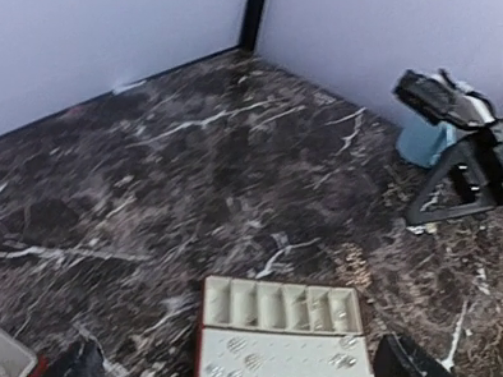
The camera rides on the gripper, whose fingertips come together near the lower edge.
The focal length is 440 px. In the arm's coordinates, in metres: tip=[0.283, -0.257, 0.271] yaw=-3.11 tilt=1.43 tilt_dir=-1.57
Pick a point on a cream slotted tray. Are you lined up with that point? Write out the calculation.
Cream slotted tray: pixel (284, 359)
Spot straight below the gripper: below the image
Error right in the image ≈ 0.080 m
Error up in the image ≈ 0.132 m
Image right, in the arm's axes = (cos(yaw), sin(yaw)) = (cos(-3.11), sin(-3.11)) = (-1.000, -0.032)
Image up, in the arm's axes = (-sin(yaw), cos(yaw)) = (0.032, -1.000)
Move = error right × image right + error up × image up = 0.080 × (-1.000, -0.032) + 0.132 × (0.032, -1.000) = (-0.076, -0.135) m
New position = tip + move = (0.283, -0.257) + (-0.076, -0.135) = (0.207, -0.392) m
Distance to move = √((-0.076)² + (-0.135)²) = 0.155 m
Lined up (within 0.02 m)? 0.155 ≥ 0.02, so no
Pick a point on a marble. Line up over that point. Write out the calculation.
Marble: pixel (87, 221)
Spot straight below the gripper: below the image
Error right in the image ≈ -0.123 m
Error up in the image ≈ 0.286 m
Image right, in the arm's axes = (cos(yaw), sin(yaw)) = (cos(-3.11), sin(-3.11)) = (-1.000, -0.032)
Image up, in the arm's axes = (-sin(yaw), cos(yaw)) = (0.032, -1.000)
Move = error right × image right + error up × image up = -0.123 × (-1.000, -0.032) + 0.286 × (0.032, -1.000) = (0.132, -0.282) m
New position = tip + move = (0.283, -0.257) + (0.132, -0.282) = (0.415, -0.539) m
Distance to move = √(0.132² + (-0.282)²) = 0.311 m
Already lined up (within 0.02 m)? 0.311 ≥ 0.02, so no
